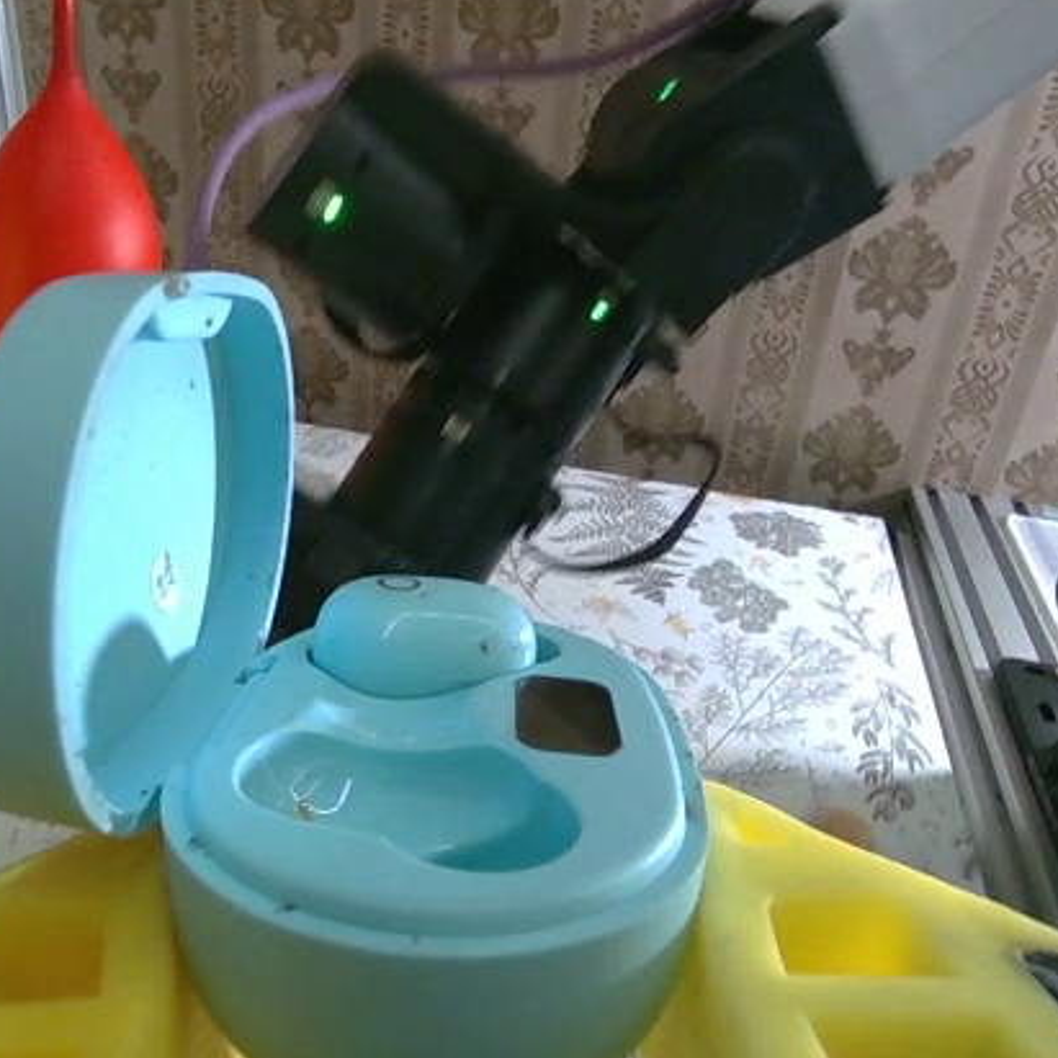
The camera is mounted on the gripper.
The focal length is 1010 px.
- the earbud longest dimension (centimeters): 2.0
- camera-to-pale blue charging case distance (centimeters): 7.2
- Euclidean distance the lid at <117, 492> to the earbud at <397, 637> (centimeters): 2.6
